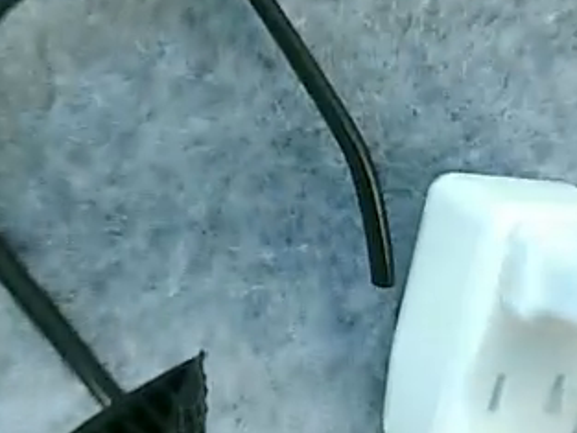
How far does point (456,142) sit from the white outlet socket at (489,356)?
around 4.1 cm
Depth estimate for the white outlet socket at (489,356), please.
around 14.2 cm
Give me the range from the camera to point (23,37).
around 15.5 cm
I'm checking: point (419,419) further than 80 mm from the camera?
yes
